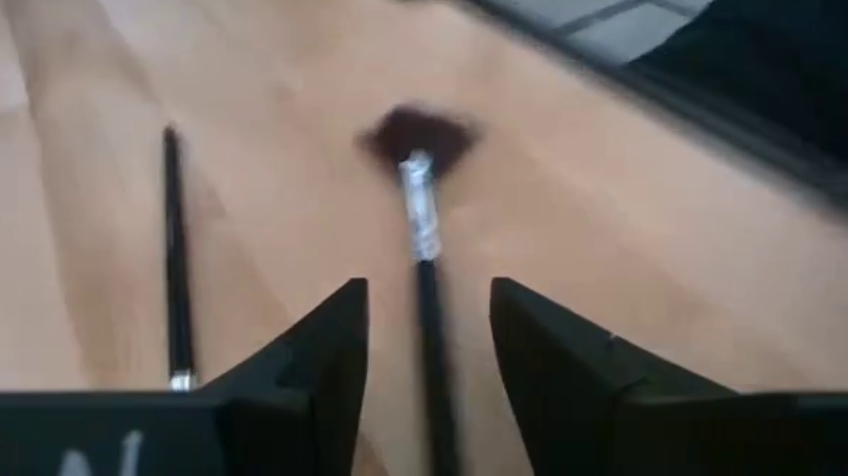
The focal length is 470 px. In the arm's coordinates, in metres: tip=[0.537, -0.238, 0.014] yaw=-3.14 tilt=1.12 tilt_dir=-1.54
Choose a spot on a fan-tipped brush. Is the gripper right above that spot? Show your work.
Fan-tipped brush: at (418, 187)
Going straight down, the gripper lands at: (434, 326)
Offset right in the image ≈ -0.003 m
Offset up in the image ≈ 0.049 m
Image right, in the arm's axes = (cos(yaw), sin(yaw)) = (cos(-3.14), sin(-3.14)) = (-1.000, -0.002)
Image up, in the arm's axes = (-sin(yaw), cos(yaw)) = (0.002, -1.000)
Move = offset right × image right + offset up × image up = -0.003 × (-1.000, -0.002) + 0.049 × (0.002, -1.000) = (0.003, -0.049) m
Goal = tip + move = (0.537, -0.238) + (0.003, -0.049) = (0.540, -0.287) m
Distance to move = √(0.003² + (-0.049)²) = 0.049 m
Lined up (within 0.02 m)? 0.049 ≥ 0.02, so no
